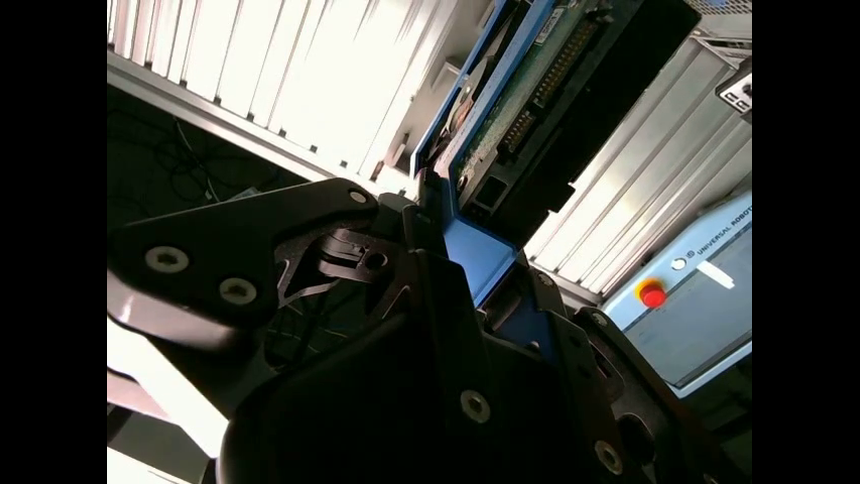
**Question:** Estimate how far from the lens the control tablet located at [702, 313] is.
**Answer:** 53.6 cm

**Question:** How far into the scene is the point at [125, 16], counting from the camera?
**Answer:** 41.9 cm

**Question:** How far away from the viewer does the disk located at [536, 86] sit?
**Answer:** 11.6 cm

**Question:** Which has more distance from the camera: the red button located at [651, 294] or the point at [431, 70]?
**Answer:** The red button located at [651, 294]

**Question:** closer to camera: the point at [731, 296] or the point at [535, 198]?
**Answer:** The point at [535, 198]

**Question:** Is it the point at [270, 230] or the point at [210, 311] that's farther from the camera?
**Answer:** The point at [270, 230]

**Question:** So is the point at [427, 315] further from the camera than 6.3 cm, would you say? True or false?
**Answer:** True

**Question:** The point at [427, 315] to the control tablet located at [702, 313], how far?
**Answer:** 59.4 cm

